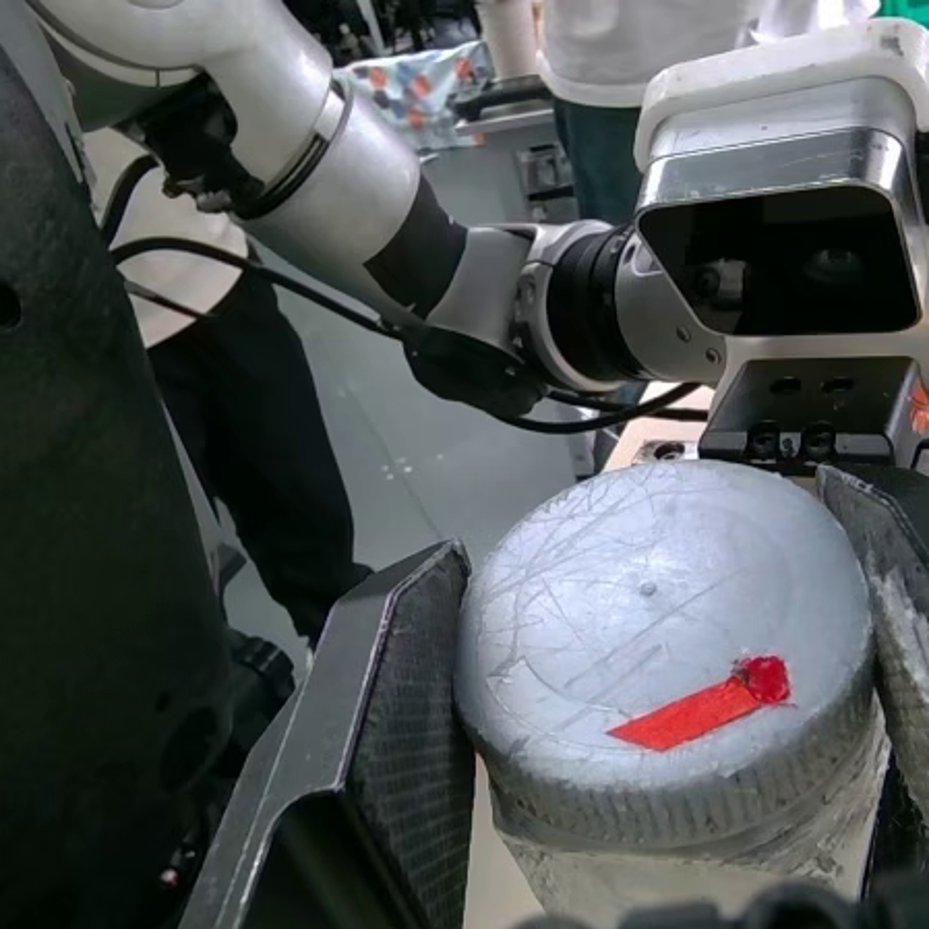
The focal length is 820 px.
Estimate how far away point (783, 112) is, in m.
0.119
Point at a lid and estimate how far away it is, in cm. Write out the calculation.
Pixel: (658, 663)
Edge pixels: (462, 654), (870, 654)
Size in pixels = 870 − 462 = 408 px
Actual size ≈ 4.1 cm
Depth = focal length × actual size / size in pixels = 820 × 4.1 / 408 = 8.2 cm
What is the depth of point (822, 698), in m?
0.073
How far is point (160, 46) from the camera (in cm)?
22.7
